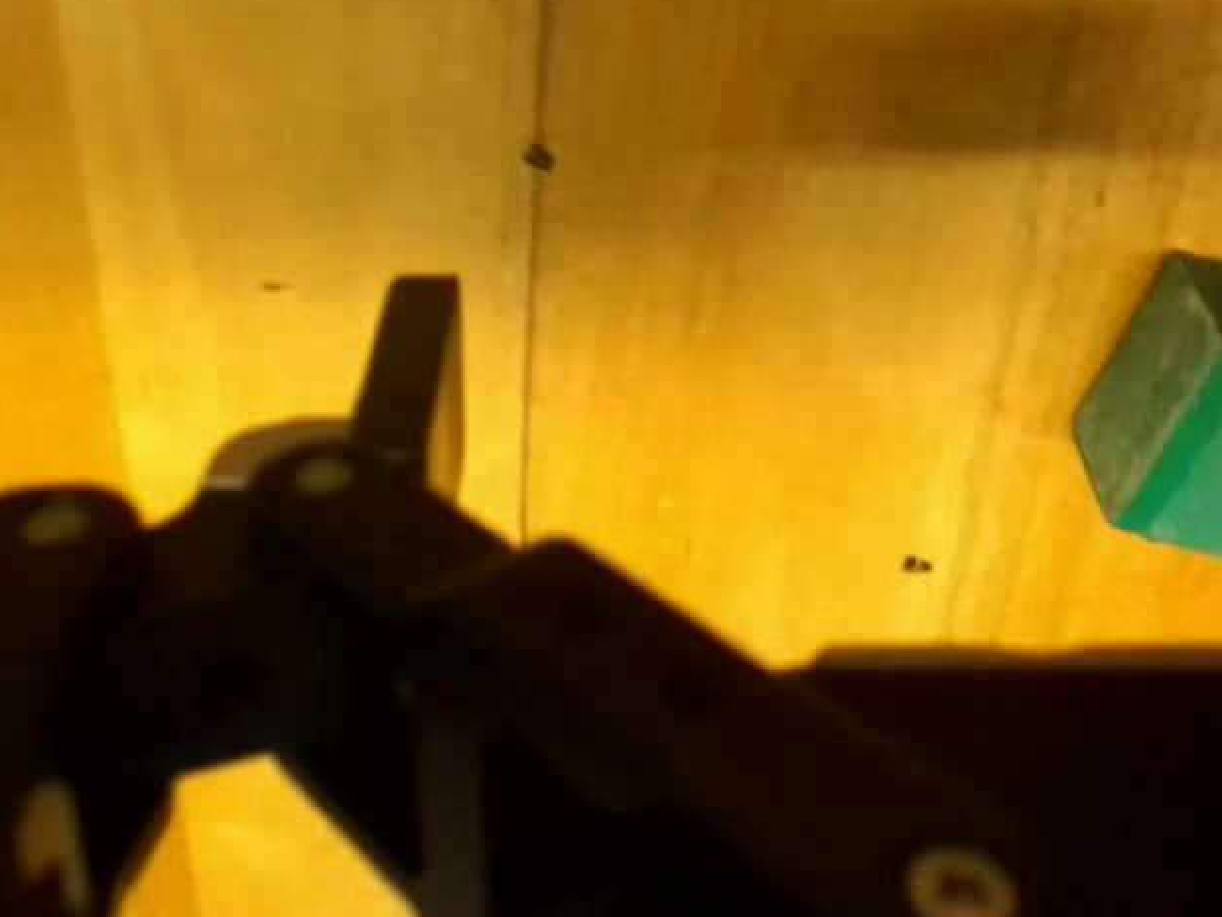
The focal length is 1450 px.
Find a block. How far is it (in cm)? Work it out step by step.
Pixel: (1195, 474)
Endpoints: (1155, 280), (1209, 555)
Apparent span = √((1209 − 1155)² + (555 − 280)²) = 280 px
True span ≈ 4.9 cm
Distance from the camera = focal length × true span / apparent span = 1450 × 4.9 / 280 = 25.4 cm
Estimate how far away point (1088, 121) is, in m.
0.247
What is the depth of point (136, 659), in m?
0.107
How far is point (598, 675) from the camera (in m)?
0.084
